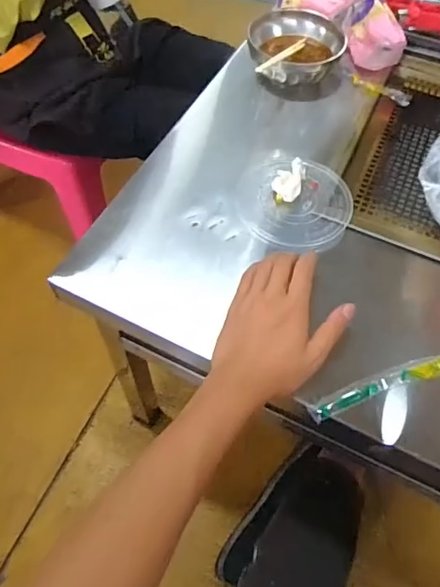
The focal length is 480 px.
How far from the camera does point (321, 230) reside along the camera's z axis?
592 millimetres

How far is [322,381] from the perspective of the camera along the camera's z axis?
51.7 cm

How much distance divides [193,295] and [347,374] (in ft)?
0.613

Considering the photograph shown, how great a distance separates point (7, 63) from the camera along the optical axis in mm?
808

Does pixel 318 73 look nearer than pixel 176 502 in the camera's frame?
No

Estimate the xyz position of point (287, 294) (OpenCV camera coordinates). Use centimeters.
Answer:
(6.9, -0.2, 48.7)

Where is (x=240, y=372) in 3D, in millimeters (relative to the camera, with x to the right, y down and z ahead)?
(19, 67, 451)

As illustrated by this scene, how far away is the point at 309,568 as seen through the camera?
709 mm

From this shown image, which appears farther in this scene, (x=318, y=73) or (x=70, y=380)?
(x=70, y=380)

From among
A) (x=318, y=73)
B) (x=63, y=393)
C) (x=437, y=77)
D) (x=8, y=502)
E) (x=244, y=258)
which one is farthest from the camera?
(x=63, y=393)

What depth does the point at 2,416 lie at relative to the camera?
106.3 cm

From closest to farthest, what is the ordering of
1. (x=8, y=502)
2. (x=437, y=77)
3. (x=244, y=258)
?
(x=244, y=258), (x=437, y=77), (x=8, y=502)

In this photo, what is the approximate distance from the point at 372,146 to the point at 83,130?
18.73 inches

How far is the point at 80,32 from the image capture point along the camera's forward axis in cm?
82.7

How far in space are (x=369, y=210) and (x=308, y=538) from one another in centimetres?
46.6

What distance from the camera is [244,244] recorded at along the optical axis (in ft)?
1.894

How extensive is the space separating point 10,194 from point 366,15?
1.019 metres

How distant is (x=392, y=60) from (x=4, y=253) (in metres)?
0.938

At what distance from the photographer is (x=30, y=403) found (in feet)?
3.534

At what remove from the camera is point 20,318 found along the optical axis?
1.185 metres

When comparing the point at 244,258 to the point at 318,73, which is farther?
the point at 318,73

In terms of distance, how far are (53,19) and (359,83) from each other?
1.792 ft

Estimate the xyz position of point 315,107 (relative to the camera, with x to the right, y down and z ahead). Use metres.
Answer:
(0.161, -0.316, 0.769)
